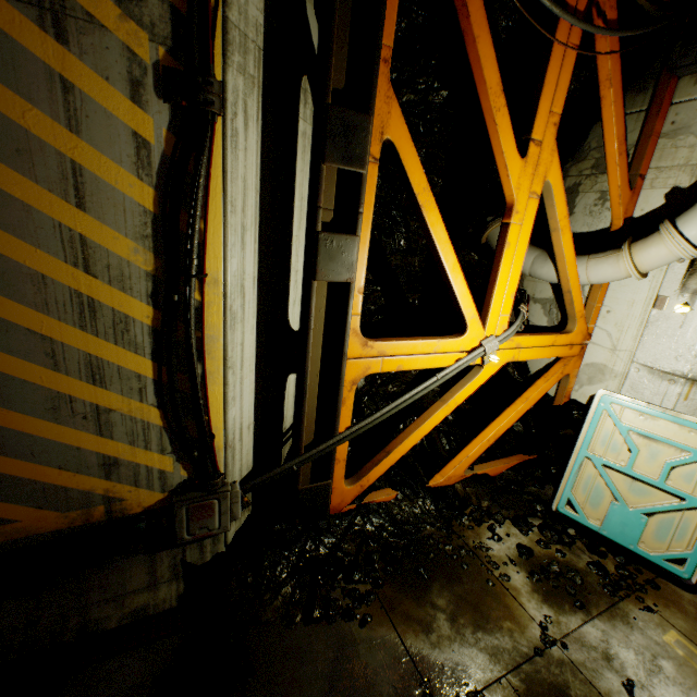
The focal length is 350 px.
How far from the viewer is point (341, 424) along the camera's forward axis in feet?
13.9

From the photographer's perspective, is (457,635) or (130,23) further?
(457,635)

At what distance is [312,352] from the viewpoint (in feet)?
12.8

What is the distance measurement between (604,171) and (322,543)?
7.09 meters

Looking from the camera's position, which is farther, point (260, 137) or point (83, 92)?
point (260, 137)

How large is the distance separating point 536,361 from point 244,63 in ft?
21.8

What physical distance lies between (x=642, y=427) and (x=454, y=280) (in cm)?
332

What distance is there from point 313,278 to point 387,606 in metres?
3.61

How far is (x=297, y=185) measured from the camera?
12.9ft

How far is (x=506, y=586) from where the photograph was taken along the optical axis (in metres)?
4.18

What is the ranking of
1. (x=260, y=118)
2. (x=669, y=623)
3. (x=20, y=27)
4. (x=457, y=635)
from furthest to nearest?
(x=669, y=623), (x=457, y=635), (x=260, y=118), (x=20, y=27)

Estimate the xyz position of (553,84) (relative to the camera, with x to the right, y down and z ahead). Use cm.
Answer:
(234, -301, 397)

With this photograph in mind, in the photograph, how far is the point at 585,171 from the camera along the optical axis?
595cm

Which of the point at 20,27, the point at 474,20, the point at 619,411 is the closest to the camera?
the point at 20,27

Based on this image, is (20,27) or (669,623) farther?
(669,623)

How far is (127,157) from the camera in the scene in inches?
100

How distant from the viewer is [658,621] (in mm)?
3971

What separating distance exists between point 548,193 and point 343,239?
10.0 feet

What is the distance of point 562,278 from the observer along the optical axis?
5309 millimetres

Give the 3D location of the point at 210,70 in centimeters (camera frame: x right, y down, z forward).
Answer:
(-99, -200, 251)

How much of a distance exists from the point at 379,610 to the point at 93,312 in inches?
158

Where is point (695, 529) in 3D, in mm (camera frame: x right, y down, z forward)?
(4288, 2242, 4309)

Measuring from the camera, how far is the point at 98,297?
9.02 feet
